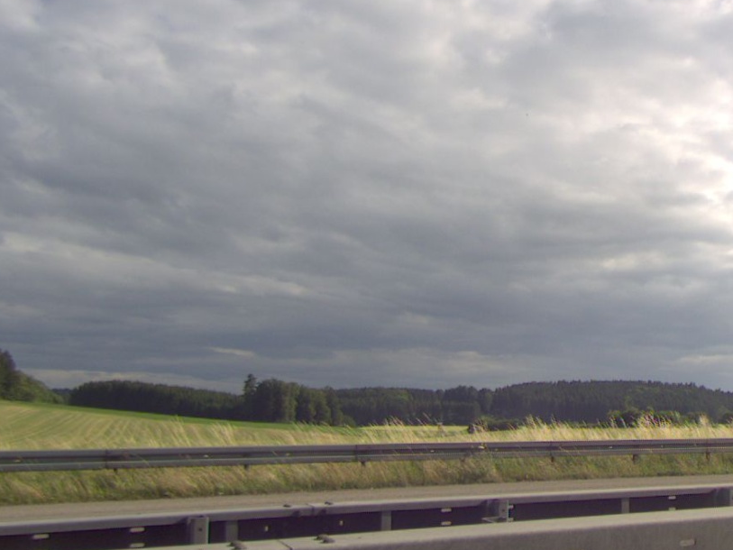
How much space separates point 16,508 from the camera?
480 inches

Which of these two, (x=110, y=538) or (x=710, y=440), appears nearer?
(x=110, y=538)

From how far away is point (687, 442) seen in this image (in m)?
18.4

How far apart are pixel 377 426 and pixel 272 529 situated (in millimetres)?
6489

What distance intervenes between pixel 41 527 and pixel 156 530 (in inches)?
52.1

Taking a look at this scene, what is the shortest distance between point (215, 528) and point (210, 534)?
11.9 inches

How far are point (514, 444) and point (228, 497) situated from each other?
6.18m

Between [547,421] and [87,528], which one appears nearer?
[87,528]

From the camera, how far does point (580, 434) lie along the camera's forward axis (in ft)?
57.6

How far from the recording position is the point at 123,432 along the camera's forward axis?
1581cm

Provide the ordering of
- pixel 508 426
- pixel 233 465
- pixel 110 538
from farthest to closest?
pixel 508 426 → pixel 233 465 → pixel 110 538

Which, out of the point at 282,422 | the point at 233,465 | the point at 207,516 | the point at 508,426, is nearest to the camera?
the point at 207,516

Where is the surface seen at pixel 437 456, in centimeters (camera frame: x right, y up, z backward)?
(132, -330, -1672)

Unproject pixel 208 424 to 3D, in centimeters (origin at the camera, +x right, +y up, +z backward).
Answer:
(-267, -254, -1633)

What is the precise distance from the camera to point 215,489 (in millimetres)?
14512

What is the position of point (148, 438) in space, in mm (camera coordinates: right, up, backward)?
(-3540, -2681, -15827)

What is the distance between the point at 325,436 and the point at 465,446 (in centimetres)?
271

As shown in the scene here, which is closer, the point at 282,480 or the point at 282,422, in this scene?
the point at 282,480

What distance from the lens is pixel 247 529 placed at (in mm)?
10093

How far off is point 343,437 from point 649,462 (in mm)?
6550

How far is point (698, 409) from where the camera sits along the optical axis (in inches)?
801

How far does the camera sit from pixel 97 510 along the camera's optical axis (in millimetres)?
11888

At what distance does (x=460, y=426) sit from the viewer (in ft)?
57.3
